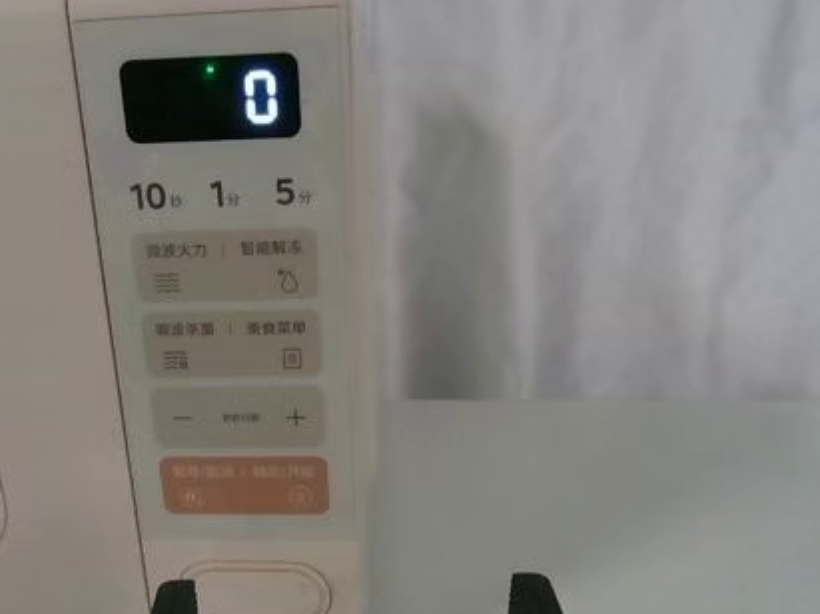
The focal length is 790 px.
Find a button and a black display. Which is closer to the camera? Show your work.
Button: pixel (240, 593), depth ≈ 29.2 cm
Black display: pixel (194, 96), depth ≈ 23.0 cm
Compare the depths: 23.0 < 29.2
Answer: black display
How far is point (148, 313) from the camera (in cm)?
25.6
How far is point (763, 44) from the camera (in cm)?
52.4
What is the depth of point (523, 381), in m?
0.622
